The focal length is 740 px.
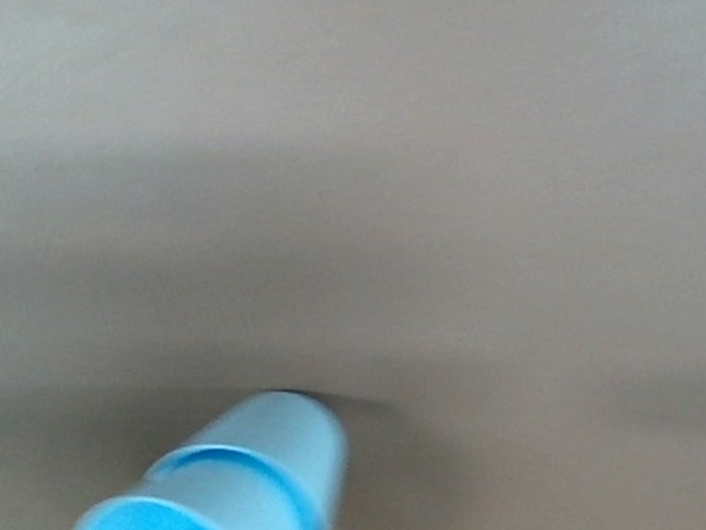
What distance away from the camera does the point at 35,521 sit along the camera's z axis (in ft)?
1.36

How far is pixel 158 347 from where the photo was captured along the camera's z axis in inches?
14.73

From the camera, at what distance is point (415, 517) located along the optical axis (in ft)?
1.21

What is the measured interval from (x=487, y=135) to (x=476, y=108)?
0.48 inches

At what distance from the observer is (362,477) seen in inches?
14.56

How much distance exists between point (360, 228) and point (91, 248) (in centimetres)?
13.3

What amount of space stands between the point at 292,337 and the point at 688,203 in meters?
0.19

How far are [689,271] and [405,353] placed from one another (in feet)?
0.45

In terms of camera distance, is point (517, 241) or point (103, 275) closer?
point (517, 241)

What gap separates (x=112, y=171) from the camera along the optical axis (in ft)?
1.18

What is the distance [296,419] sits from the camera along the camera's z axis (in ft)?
1.09

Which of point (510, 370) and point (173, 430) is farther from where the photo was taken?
point (173, 430)

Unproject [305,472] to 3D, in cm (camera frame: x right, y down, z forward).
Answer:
(-2.0, 8.6, 30.1)

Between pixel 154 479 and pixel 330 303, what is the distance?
0.12 m

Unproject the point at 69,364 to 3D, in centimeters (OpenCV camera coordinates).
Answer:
(-14.4, 5.2, 38.7)

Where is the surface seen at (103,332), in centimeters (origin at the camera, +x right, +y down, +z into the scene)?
(-12.4, 3.4, 37.9)

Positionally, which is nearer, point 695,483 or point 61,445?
point 695,483

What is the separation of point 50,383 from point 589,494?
28.3 cm

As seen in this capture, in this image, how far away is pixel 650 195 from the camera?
31.2 centimetres

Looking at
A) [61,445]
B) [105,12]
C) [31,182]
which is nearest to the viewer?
[105,12]

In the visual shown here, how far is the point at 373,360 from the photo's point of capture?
0.35m

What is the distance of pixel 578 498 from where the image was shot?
1.145ft

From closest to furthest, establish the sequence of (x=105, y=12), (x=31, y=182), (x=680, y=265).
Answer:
(x=680, y=265)
(x=105, y=12)
(x=31, y=182)
